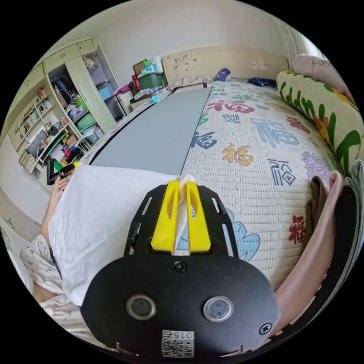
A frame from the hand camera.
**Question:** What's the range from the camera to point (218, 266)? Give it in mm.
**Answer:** 44

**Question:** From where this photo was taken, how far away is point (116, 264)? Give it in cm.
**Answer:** 4.2

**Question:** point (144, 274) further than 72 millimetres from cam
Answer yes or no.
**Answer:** no

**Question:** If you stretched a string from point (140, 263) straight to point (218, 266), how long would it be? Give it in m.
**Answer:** 0.041

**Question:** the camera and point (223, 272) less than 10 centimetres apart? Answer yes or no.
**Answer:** yes

